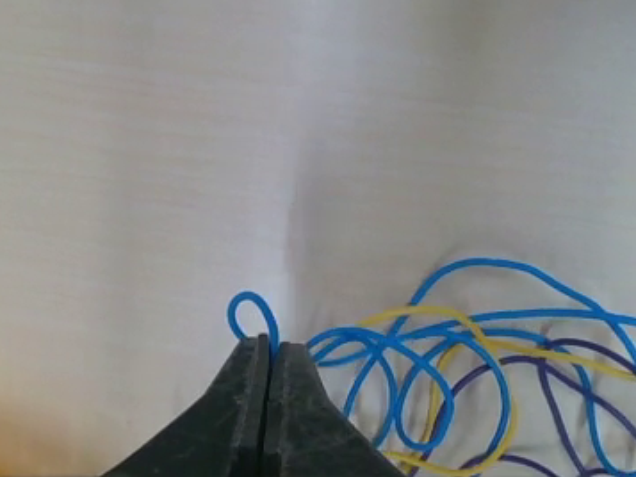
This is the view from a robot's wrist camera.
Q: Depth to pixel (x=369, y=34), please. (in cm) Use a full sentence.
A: The range from the camera to pixel (x=369, y=34) is 19.6 centimetres.
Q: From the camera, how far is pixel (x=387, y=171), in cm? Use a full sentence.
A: From the viewpoint of this photo, pixel (x=387, y=171) is 20.1 centimetres away.
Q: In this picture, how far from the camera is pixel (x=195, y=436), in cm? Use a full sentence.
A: In this image, the depth of pixel (x=195, y=436) is roughly 9.0 centimetres.
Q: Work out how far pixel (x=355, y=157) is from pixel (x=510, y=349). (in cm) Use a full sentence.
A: The distance separating pixel (x=355, y=157) and pixel (x=510, y=349) is roughly 7.2 centimetres.
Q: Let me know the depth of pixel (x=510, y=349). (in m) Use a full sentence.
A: The distance between the lens and pixel (x=510, y=349) is 0.202 metres.
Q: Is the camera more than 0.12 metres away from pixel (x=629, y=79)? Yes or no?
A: Yes.
